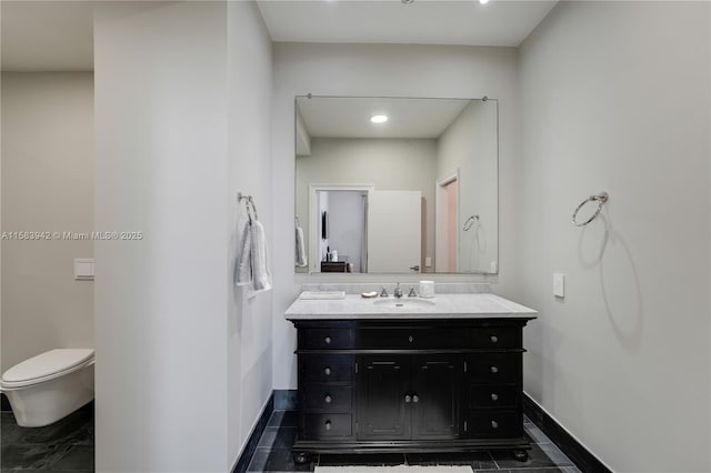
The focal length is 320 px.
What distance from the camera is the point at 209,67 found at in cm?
149

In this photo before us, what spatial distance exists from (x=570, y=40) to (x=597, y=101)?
1.56 feet

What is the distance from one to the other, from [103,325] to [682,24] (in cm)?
272

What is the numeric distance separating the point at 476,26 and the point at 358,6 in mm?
817

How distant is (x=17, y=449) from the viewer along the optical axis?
1.89 meters

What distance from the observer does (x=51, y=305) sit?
7.57ft

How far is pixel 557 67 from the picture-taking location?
1.95m

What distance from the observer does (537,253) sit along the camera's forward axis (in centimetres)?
215

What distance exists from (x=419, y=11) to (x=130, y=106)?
68.8 inches

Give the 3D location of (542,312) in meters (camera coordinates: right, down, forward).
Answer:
(1.23, 0.50, 2.09)

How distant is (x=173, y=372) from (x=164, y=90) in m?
1.32

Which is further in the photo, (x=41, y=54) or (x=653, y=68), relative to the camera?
(x=41, y=54)

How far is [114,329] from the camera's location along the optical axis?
1491mm

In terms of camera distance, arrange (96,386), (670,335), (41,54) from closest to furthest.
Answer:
(670,335) → (96,386) → (41,54)

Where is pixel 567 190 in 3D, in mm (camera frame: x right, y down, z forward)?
(1242, -271, 1867)

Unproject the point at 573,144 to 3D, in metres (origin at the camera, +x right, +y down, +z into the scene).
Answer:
(1.24, -0.52, 1.81)

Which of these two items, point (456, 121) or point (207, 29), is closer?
point (207, 29)

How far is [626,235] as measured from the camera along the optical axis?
4.77ft

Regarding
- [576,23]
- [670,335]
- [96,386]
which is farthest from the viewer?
[576,23]

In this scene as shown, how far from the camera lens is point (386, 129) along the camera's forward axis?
93.7 inches

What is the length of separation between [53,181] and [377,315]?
2513 millimetres

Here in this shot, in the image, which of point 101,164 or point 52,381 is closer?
point 101,164

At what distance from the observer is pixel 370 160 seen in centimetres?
238
